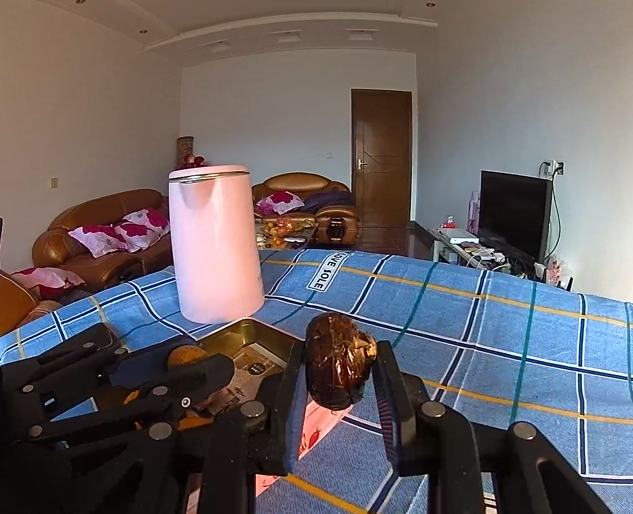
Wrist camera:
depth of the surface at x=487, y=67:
1.84 m.
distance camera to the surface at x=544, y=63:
1.14 m.
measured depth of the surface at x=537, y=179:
1.24 m.
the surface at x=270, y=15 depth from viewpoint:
2.84 m.
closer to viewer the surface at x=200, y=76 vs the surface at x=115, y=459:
The surface at x=115, y=459.
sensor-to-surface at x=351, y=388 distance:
0.10 m.
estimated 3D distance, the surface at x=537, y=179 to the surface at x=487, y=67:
1.31 m.
